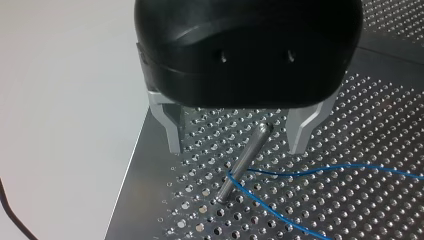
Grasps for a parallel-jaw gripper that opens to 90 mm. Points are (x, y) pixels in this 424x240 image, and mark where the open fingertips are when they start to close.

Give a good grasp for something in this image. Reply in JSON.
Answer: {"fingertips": [[247, 130], [259, 166]]}

